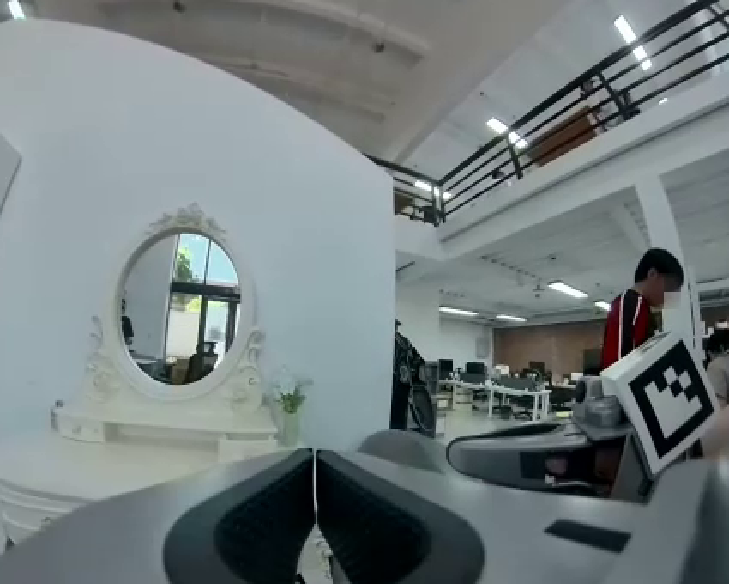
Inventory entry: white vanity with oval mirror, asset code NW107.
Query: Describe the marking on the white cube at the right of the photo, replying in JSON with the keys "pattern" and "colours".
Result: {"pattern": "square fiducial-style marker with a thick border and blocky shapes inside", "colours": ["black", "white"]}
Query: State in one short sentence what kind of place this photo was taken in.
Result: It was taken in a large open indoor workspace with desks and an upper level with railings.
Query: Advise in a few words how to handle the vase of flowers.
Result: Grip gently and keep it upright.
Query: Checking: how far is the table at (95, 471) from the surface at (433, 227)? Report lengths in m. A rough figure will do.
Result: About 4.15 meters.
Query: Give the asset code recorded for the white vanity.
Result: The vanity's asset code is NW107.
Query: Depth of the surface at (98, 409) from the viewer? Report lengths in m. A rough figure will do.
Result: About 0.52 meters.
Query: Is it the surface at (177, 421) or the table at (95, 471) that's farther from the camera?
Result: The surface at (177, 421).
